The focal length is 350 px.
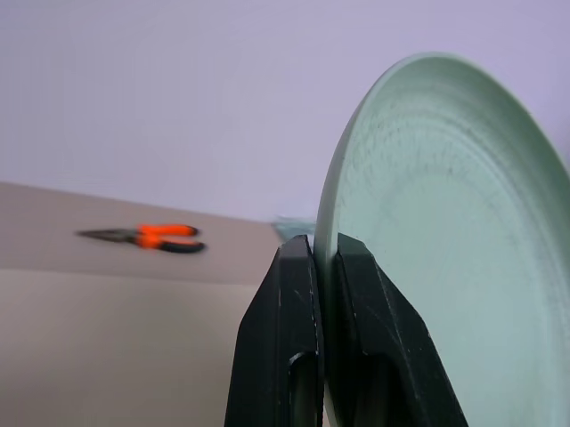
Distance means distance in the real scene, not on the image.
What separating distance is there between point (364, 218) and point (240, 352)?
0.258 feet

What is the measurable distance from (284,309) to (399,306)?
0.073 ft

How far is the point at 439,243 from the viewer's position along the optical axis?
153 millimetres

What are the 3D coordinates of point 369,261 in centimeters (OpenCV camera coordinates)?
(1.8, 1.0, 7.6)

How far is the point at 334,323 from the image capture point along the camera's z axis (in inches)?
2.90

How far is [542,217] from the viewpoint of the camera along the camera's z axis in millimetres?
197

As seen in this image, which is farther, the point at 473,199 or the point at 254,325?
the point at 473,199

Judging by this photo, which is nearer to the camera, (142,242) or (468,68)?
(468,68)

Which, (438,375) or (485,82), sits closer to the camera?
(438,375)

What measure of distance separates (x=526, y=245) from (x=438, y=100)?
4.02 inches

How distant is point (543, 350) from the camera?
0.591 ft

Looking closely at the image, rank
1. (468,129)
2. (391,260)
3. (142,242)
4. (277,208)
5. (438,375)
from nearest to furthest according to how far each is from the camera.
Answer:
1. (438,375)
2. (391,260)
3. (468,129)
4. (142,242)
5. (277,208)

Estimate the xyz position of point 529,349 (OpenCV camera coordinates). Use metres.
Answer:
(0.125, 0.069, 0.177)

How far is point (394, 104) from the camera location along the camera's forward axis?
0.461 ft

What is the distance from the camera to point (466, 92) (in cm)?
16.6

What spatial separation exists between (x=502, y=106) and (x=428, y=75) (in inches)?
2.17

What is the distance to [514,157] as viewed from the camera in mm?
189

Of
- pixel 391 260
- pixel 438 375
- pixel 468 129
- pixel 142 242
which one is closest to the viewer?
pixel 438 375

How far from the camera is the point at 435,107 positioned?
159 mm

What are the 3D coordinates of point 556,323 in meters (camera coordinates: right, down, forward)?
(0.147, 0.059, 0.188)

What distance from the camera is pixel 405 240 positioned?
139 mm

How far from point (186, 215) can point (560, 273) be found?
516mm

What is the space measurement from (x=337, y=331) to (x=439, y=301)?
0.09 metres
